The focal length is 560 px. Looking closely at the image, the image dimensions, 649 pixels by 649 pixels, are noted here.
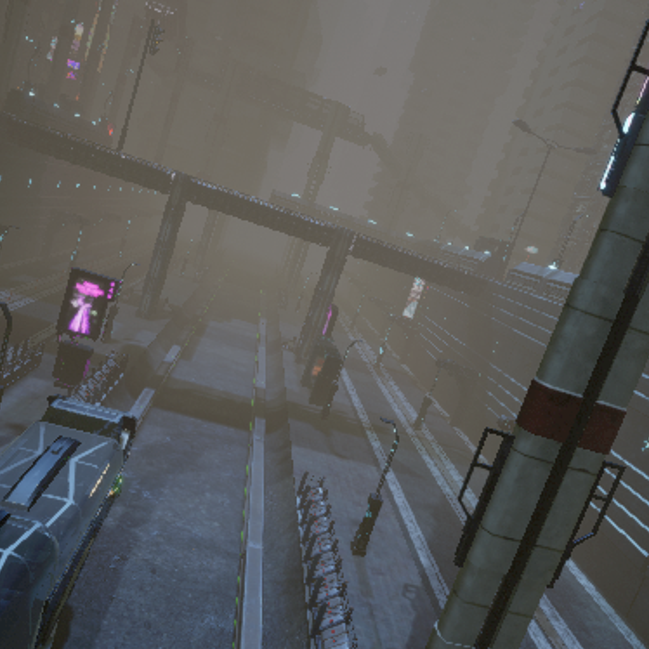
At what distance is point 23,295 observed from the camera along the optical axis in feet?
135

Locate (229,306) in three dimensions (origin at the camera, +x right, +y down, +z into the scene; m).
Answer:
(-11.32, -2.22, 67.30)

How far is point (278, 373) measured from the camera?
44588mm

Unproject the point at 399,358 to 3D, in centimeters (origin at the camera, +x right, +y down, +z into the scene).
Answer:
(887, 392, 6445)

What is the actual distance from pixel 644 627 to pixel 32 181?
52.5 metres

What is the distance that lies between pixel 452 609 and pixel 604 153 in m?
56.4

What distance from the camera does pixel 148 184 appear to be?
4311cm

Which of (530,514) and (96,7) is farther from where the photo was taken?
(96,7)

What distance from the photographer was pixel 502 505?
12.5 m

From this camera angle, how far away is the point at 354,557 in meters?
22.0

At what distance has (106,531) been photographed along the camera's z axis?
67.6ft

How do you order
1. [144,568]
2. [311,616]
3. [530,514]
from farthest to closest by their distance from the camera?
[144,568], [311,616], [530,514]

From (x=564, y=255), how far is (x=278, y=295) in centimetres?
3667

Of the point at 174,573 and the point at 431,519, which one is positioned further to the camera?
the point at 431,519

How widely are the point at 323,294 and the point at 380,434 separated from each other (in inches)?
558

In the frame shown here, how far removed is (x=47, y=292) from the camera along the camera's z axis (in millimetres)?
44062

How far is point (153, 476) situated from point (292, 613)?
31.9 feet

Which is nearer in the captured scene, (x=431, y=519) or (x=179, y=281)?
(x=431, y=519)

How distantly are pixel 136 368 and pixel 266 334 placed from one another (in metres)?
21.7

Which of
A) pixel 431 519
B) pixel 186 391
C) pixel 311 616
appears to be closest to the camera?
pixel 311 616

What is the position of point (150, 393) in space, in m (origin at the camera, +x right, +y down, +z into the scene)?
(-10.00, 3.94, 32.30)

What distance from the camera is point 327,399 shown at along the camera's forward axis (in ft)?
118

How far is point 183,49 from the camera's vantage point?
78177 millimetres
